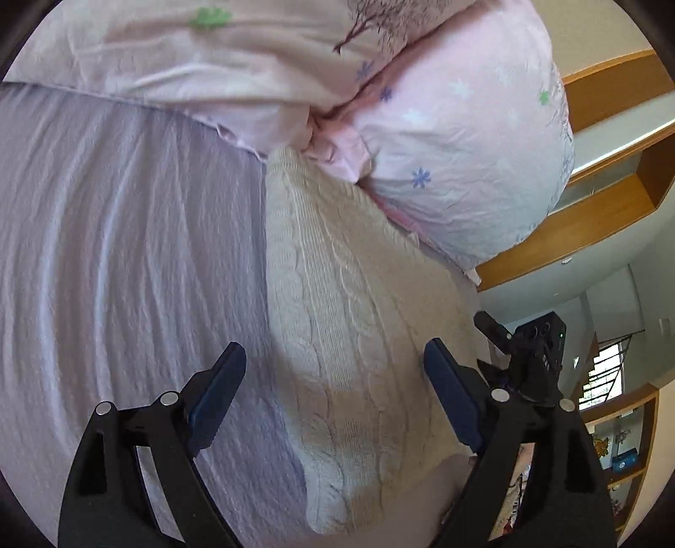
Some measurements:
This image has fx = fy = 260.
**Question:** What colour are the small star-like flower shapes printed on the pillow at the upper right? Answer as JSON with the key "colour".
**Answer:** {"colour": "blue"}

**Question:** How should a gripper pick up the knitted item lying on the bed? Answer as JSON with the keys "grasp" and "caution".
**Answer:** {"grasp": "pinch a fold of the fabric and lift slowly", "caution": "avoid snagging or stretching the knit, and avoid pinching the sheet underneath"}

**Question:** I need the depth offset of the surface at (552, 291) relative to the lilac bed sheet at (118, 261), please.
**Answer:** 155.1 cm

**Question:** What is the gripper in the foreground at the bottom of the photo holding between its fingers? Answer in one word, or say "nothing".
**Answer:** nothing

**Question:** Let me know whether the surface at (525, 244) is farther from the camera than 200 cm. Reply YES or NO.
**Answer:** NO

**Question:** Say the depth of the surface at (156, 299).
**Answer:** 10.0 cm

